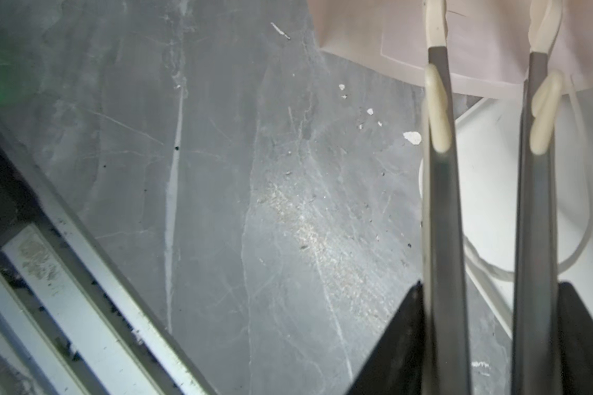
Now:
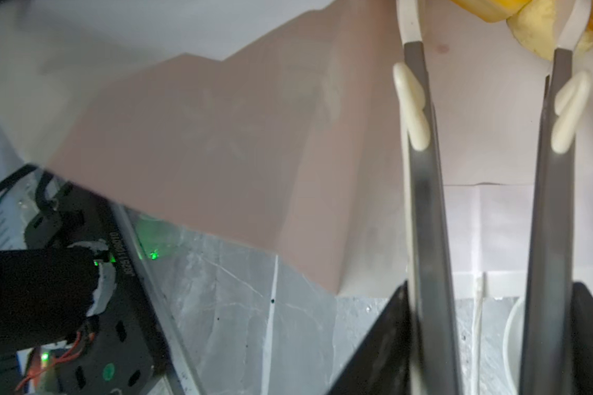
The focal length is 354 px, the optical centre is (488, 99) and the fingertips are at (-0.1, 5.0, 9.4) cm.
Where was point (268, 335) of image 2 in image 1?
[172, 179]
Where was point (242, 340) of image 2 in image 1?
[138, 185]
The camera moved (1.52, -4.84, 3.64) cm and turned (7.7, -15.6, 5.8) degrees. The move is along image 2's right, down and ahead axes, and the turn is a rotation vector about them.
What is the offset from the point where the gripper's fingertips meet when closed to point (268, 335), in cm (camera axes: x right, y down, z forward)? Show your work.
In image 1: (172, 179)
Lens distortion: small, but non-square pixels can throw off triangulation
Depth ≈ 24.5 cm
Right of the camera ≈ -15.5 cm
Down from the camera ≈ 15.5 cm
From the fingertips = (right, down, depth) - fingertips = (-15.5, 15.5, 24.5) - (-0.1, 5.0, 9.4) = (-15.4, 10.5, 15.1) cm
Between the fingers? no
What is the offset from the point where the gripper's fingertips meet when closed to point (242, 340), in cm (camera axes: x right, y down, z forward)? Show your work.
In image 1: (138, 185)
Lens distortion: small, but non-square pixels can throw off triangulation
Depth ≈ 24.9 cm
Right of the camera ≈ -17.5 cm
Down from the camera ≈ 16.1 cm
From the fingertips = (right, down, depth) - fingertips = (-17.5, 16.1, 24.9) - (-0.1, 5.0, 9.4) = (-17.4, 11.1, 15.5) cm
Between the fingers? no
